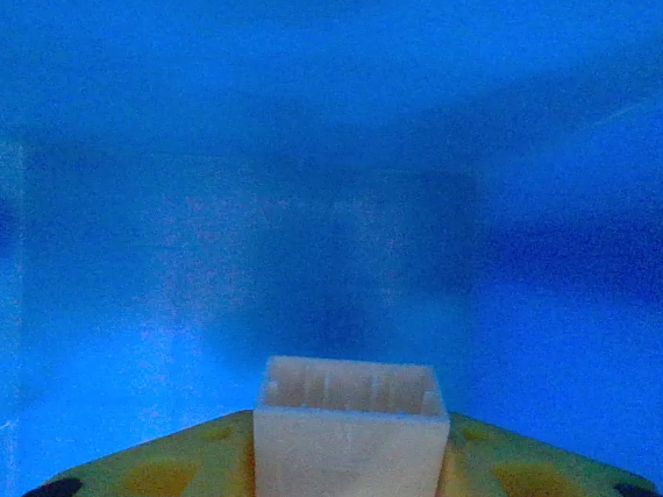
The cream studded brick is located 0.6 in from the end effector's fingertips.
